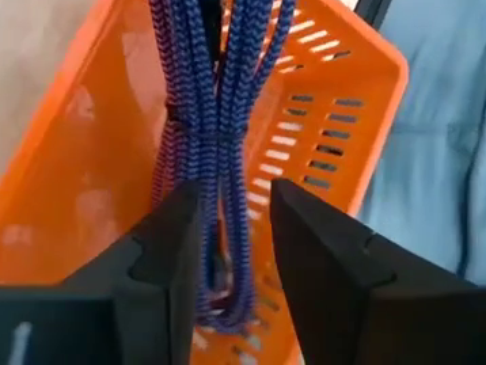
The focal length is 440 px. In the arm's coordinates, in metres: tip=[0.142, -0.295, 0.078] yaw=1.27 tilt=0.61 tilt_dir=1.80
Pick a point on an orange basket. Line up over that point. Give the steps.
Orange basket: at (87, 148)
Where the gripper would land: (114, 160)
Error right in the picture ≈ -0.011 m
Error up in the picture ≈ 0.006 m
Picture right, in the arm's axes = (cos(yaw), sin(yaw)) = (cos(1.27), sin(1.27)) = (0.296, 0.955)
Picture up, in the arm's axes = (-sin(yaw), cos(yaw)) = (-0.955, 0.296)
Move = error right · picture right + error up · picture up = -0.011 · (0.296, 0.955) + 0.006 · (-0.955, 0.296) = (-0.009, -0.009) m
Goal = tip + move = (0.142, -0.295) + (-0.009, -0.009) = (0.133, -0.304) m
Distance to move = √((-0.009)² + (-0.009)²) = 0.013 m
Already lined up (within 0.02 m)? 0.013 < 0.02, so yes
